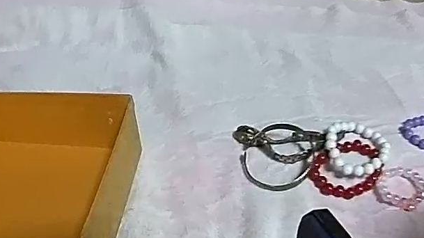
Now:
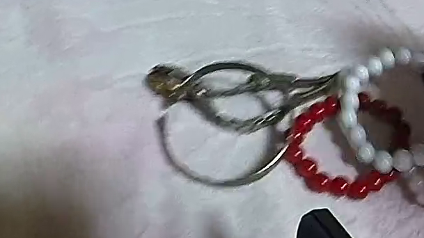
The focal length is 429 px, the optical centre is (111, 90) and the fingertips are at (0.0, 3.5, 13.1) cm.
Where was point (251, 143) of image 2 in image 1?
[292, 168]
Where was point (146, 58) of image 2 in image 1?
[231, 123]
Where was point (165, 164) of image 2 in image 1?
[245, 178]
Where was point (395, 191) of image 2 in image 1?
[371, 194]
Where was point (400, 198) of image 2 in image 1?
[374, 199]
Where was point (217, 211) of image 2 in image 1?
[272, 202]
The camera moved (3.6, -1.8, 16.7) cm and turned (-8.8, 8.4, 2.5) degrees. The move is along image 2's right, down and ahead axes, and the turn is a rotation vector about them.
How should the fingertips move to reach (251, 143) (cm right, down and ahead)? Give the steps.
Match in image 1: (292, 168)
Lens distortion: too large to triangulate
Estimated depth ≈ 19.4 cm
Right of the camera ≈ 6.6 cm
Down from the camera ≈ 2.5 cm
From the fingertips = (right, down, depth) − fingertips = (6.6, 2.5, 19.4) − (0.0, 3.5, 13.1) = (6.6, -1.0, 6.3) cm
Between the fingers? no
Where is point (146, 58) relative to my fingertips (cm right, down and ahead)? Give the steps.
Match in image 1: (231, 123)
Lens distortion: too large to triangulate
Estimated depth ≈ 24.9 cm
Right of the camera = (x − centre x) × depth ÷ focal length = (146 − 111) × 24.9 ÷ 429 = 2.0 cm
Down from the camera = (y − centre y) × depth ÷ focal length = (58 − 90) × 24.9 ÷ 429 = -1.9 cm
From the fingertips = (right, down, depth) − fingertips = (2.0, -1.9, 24.9) − (0.0, 3.5, 13.1) = (2.0, -5.4, 11.8) cm
Between the fingers? no
